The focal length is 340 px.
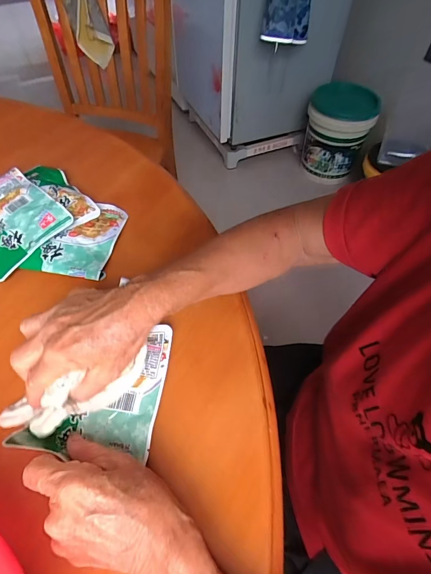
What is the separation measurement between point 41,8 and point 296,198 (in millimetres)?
1214

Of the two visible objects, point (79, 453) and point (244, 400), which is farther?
point (244, 400)

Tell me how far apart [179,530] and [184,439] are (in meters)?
0.08

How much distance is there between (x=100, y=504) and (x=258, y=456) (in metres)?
0.14

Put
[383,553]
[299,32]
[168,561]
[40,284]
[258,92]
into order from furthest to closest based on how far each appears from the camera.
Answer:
[258,92], [299,32], [40,284], [383,553], [168,561]

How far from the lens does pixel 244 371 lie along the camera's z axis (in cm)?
33.6

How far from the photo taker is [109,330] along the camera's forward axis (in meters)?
0.26

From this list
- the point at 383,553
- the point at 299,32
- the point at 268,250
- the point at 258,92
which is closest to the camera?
the point at 383,553

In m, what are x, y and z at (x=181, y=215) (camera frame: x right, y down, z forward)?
(-0.046, -0.097, 0.461)

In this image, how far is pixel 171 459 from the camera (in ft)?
0.94

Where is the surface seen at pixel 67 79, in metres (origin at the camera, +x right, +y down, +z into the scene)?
(-0.453, -0.633, 1.039)

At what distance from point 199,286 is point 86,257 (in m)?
0.17

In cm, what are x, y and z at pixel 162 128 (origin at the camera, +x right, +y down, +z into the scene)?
(-17.5, -52.3, 112.1)

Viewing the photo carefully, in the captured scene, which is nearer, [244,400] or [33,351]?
[33,351]

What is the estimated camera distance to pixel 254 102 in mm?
1414

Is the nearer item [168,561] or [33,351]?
[168,561]

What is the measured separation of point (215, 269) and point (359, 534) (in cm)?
24.4

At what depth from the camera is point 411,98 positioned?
53.15 inches

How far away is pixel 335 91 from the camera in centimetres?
147.5

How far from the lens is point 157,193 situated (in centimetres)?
47.7

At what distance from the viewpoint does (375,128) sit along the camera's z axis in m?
1.42

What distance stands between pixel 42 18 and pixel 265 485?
1.23 metres

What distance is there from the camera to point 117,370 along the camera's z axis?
0.900 ft
